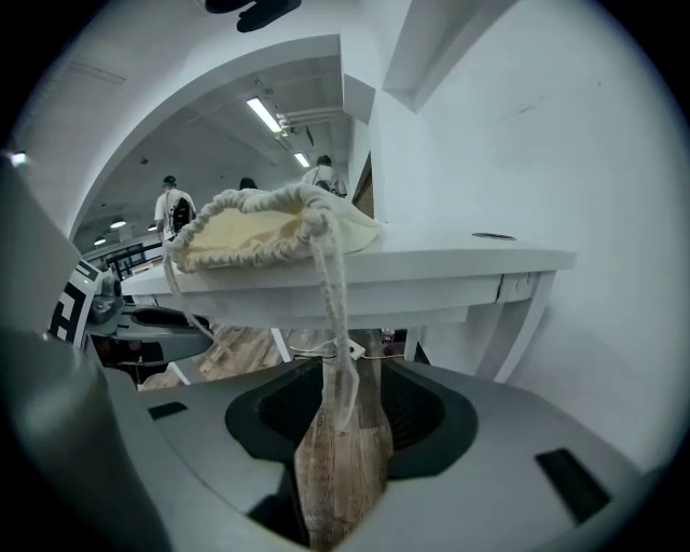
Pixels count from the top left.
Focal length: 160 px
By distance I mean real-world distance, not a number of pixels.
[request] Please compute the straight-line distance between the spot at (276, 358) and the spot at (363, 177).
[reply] about 101.8 in
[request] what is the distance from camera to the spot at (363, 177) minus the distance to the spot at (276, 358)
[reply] about 49.1 in
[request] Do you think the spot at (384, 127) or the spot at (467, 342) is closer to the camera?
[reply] the spot at (467, 342)
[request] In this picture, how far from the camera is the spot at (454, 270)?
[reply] about 5.2 in
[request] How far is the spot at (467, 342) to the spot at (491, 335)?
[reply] about 4.8 in
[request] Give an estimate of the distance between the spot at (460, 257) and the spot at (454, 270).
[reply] about 0.5 in
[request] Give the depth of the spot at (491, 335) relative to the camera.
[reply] about 13.4 in
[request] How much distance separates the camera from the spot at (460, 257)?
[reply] about 5.0 in
